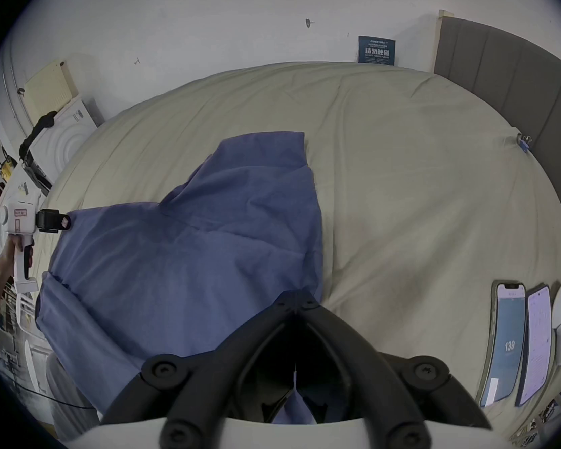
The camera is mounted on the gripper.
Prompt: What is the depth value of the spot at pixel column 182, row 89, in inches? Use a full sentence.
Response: Measured from the camera, the spot at pixel column 182, row 89 is 28.1 in away.

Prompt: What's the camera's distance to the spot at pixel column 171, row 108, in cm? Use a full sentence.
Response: The spot at pixel column 171, row 108 has a depth from the camera of 55.4 cm.

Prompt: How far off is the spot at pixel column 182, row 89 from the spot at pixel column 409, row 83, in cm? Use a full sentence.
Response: Between the spot at pixel column 409, row 83 and the spot at pixel column 182, row 89, the distance is 96.3 cm.

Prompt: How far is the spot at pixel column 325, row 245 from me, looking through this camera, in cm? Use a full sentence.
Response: The spot at pixel column 325, row 245 has a depth from the camera of 17.8 cm.

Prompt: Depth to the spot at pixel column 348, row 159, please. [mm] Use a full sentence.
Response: The spot at pixel column 348, row 159 lies at roughly 227 mm from the camera.

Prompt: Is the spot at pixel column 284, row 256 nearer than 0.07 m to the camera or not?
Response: no

